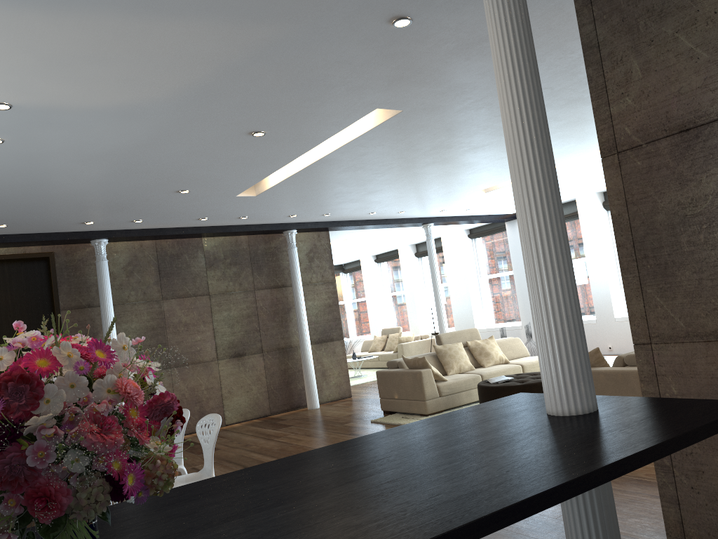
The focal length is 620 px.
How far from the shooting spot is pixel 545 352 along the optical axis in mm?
2197

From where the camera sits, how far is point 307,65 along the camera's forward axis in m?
3.97

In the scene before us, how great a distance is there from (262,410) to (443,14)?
24.6 feet

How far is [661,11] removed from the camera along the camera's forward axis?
9.92 ft

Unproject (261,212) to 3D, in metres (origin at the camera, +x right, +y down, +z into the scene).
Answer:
(-1.37, -0.80, 8.75)

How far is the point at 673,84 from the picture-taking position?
9.85 feet

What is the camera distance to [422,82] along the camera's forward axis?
4.56 m

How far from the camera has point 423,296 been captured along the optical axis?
45.5ft

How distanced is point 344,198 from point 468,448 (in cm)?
690

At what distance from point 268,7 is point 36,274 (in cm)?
678

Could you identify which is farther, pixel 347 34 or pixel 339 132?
pixel 339 132

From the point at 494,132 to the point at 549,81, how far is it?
51.6 inches

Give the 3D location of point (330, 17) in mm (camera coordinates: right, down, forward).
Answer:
(-154, -1367, 3373)

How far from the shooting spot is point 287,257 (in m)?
10.4

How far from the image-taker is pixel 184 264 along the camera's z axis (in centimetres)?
940

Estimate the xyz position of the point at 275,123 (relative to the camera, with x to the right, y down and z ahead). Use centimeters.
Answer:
(-67, -118, 500)

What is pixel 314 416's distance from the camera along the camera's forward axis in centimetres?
913

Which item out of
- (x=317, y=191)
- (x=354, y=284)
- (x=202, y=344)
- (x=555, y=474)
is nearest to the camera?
(x=555, y=474)

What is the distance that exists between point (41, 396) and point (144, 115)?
358cm

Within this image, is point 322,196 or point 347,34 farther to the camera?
point 322,196

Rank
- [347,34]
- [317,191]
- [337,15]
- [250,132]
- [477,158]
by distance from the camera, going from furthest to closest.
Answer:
[317,191] > [477,158] > [250,132] > [347,34] > [337,15]

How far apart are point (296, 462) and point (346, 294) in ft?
56.7

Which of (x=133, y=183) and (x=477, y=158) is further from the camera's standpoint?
(x=477, y=158)
